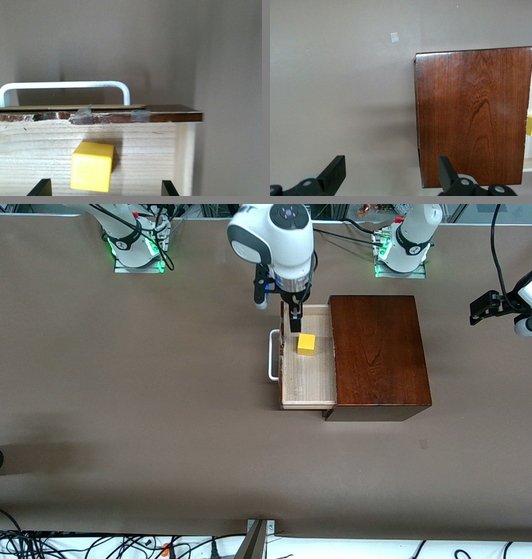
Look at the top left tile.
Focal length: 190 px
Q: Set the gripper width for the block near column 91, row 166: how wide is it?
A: roughly 51 mm
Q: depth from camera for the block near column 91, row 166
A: The camera is 232 mm from the block near column 91, row 166.
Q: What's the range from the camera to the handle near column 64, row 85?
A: The camera is 230 mm from the handle near column 64, row 85.
